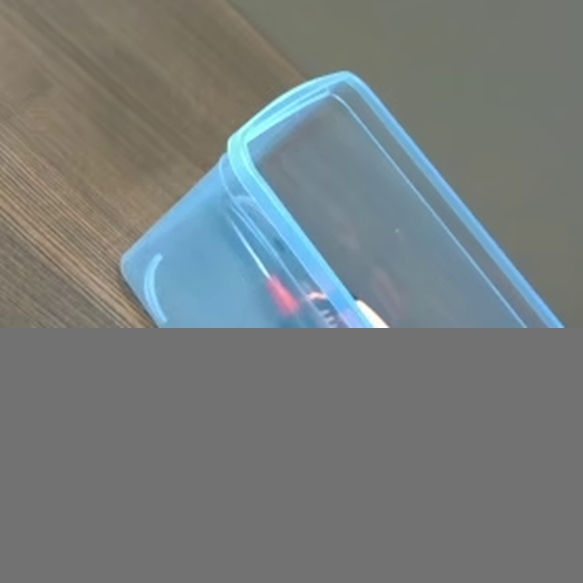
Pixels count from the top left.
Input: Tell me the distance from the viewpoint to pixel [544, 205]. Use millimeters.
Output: 686 mm
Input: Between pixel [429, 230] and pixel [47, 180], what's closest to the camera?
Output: Pixel [47, 180]
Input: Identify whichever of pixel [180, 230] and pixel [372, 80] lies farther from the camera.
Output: Pixel [372, 80]
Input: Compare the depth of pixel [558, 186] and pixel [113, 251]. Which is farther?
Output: Pixel [558, 186]
